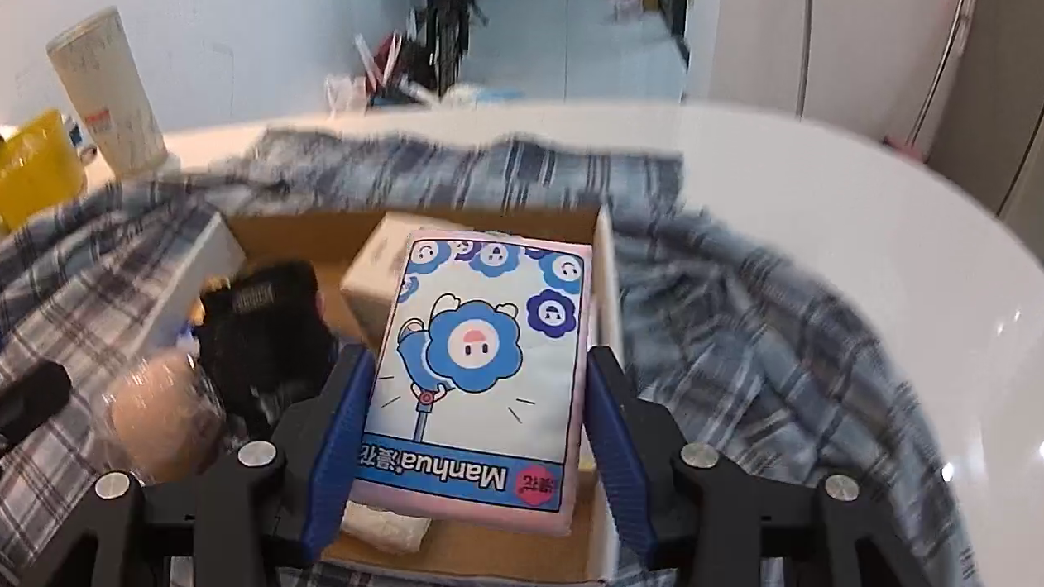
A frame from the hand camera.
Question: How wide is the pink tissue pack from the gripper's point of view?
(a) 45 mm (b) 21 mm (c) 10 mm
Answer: a

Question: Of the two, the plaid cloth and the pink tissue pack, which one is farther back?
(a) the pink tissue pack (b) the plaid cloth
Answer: b

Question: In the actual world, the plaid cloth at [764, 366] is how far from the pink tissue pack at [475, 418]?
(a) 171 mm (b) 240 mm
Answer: a

